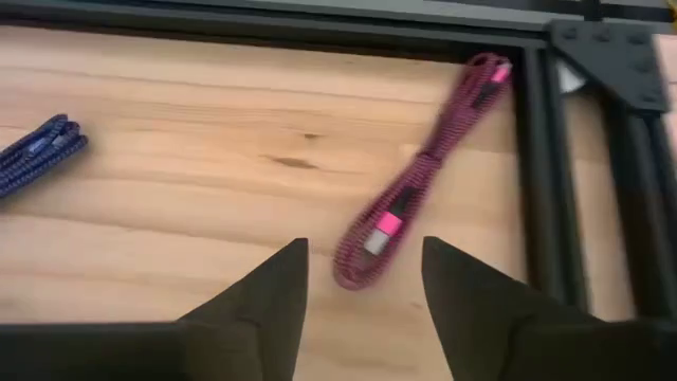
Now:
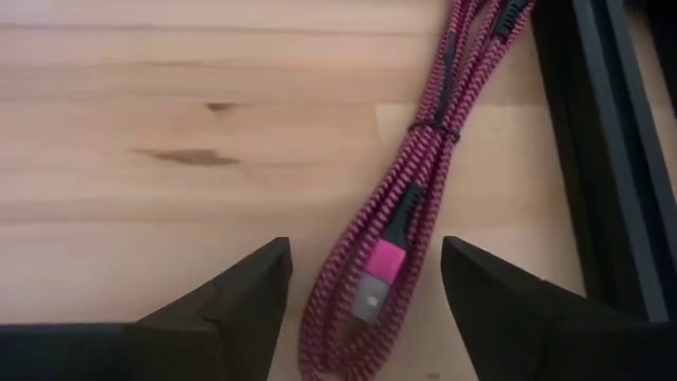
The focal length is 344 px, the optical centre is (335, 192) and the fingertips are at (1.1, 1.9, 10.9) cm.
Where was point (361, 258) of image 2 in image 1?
[372, 222]
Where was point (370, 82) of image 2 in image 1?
[398, 129]
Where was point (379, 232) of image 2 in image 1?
[386, 208]
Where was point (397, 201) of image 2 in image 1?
[400, 192]
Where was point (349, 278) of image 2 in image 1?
[364, 232]
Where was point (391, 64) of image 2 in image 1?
[413, 119]
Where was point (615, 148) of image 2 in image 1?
[544, 183]
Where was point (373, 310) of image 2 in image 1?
[377, 248]
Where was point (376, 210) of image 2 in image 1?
[386, 196]
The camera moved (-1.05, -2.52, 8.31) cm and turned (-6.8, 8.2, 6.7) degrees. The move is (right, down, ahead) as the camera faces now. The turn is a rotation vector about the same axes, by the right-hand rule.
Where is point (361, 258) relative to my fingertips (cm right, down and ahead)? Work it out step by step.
In image 1: (372, 222)
Lens distortion: small
Without the rotation = (372, 222) rotated by (6.8, -8.2, -6.7) degrees = (323, 179)
Shift in y = 179 - 258 = -79 px
Pixels from centre = 179 - 192 = -13 px
Depth = (focal length * move down - pixels from centre * move ahead) / shift = (344 * (-2.52) - (-13) * 8.31) / (-79) = (-866.88 - (-108.03)) / (-79) = -758.85 / (-79) = 9.6 cm
Right of the camera = (x - centre x) * depth / focal length = (361 - 335) * 9.6 / 344 = 0.7 cm
Down from the camera = (y - centre y) * depth / focal length = (258 - 192) * 9.6 / 344 = 1.8 cm
From the fingertips = (right, down, depth) - fingertips = (0.7, 1.8, 9.6) - (1.1, 1.9, 10.9) = (-0.4, -0.1, -1.3) cm
Between the fingers? yes
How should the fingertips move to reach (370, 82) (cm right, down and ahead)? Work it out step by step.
In image 1: (398, 129)
Lens distortion: small
Without the rotation = (398, 129) rotated by (6.8, -8.2, -6.7) degrees = (339, 83)
Shift in x = 339 - 370 = -31 px
Pixels from centre = 339 - 335 = 4 px
Depth = (focal length * move right - pixels from centre * move ahead) / shift = (344 * (-1.05) - 4 * 8.31) / (-31) = (-361.2 - 33.24) / (-31) = -394.44 / (-31) = 12.7 cm
Right of the camera = (x - centre x) * depth / focal length = (370 - 335) * 12.7 / 344 = 1.3 cm
Down from the camera = (y - centre y) * depth / focal length = (82 - 192) * 12.7 / 344 = -4.1 cm
From the fingertips = (right, down, depth) - fingertips = (1.3, -4.1, 12.7) - (1.1, 1.9, 10.9) = (0.2, -6.0, 1.8) cm
Between the fingers? no
